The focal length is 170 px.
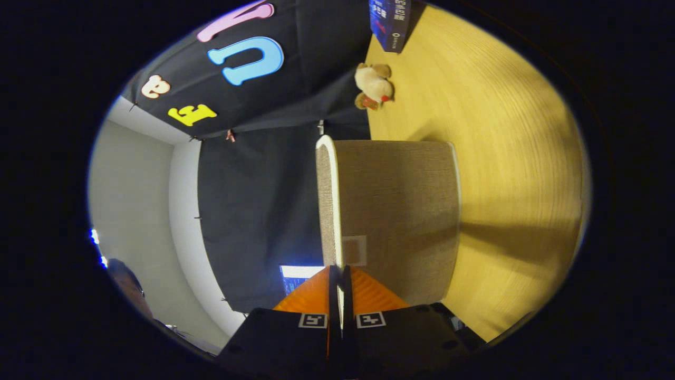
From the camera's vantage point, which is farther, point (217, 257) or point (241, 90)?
point (217, 257)

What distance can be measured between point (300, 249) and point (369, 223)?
1049 millimetres

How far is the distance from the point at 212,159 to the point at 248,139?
0.399 metres

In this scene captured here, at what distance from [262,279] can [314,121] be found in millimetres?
1363

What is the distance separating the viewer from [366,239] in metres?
0.158

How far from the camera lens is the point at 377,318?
0.205ft

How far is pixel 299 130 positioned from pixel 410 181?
108.0 centimetres

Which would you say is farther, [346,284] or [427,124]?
[427,124]

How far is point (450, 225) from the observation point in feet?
0.622

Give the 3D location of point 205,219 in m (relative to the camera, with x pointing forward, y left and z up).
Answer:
(1.094, 1.139, -0.218)

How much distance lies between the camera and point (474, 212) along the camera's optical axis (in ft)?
0.559

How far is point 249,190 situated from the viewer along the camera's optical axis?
1089mm

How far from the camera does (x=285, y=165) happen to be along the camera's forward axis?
1.074 m

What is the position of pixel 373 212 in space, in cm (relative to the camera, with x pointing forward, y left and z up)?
(15.9, -2.8, -1.7)

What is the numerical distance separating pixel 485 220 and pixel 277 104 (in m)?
1.156

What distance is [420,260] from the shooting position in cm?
17.7

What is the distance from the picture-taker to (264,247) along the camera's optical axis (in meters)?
1.088

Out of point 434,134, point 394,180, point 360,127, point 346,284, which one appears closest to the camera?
point 346,284

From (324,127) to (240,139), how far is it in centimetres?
65.3

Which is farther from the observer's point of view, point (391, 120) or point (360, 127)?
point (360, 127)

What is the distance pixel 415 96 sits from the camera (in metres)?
0.258

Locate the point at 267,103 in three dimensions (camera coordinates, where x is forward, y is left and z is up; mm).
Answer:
(846, 465, 657)

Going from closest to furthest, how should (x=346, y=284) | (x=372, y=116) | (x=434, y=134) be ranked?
(x=346, y=284) < (x=434, y=134) < (x=372, y=116)
